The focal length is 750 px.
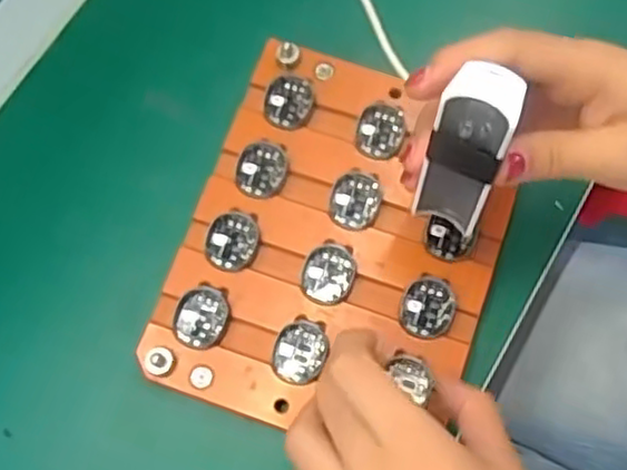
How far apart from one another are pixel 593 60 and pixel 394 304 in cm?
14.5

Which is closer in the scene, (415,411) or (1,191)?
(415,411)

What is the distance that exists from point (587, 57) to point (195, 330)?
21.1cm

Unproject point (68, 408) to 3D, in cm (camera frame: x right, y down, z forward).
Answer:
(-12.0, 8.5, 37.0)

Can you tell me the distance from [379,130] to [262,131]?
0.197 feet

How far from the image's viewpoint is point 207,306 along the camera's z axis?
1.183ft

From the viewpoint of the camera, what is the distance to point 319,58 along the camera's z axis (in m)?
0.396

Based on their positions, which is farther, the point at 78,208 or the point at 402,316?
the point at 78,208

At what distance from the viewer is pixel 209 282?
364 mm

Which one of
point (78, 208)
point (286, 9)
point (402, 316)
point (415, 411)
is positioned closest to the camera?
point (415, 411)

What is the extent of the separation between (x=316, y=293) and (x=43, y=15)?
230 mm

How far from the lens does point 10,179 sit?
38.8 centimetres

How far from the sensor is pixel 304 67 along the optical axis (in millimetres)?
394

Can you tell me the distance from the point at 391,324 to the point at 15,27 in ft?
0.887

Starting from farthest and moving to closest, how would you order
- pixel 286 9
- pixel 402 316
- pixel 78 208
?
pixel 286 9, pixel 78 208, pixel 402 316

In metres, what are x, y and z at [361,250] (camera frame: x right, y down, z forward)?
(0.024, 0.007, 0.367)

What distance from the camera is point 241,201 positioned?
37.5cm

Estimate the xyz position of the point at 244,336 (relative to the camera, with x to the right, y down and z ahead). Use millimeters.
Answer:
(-33, 49, 359)

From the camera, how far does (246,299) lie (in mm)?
363

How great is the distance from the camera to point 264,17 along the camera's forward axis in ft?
1.470

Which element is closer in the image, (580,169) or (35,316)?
(580,169)

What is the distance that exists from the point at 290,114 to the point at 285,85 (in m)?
0.016

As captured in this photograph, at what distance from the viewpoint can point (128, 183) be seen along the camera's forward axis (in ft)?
1.301
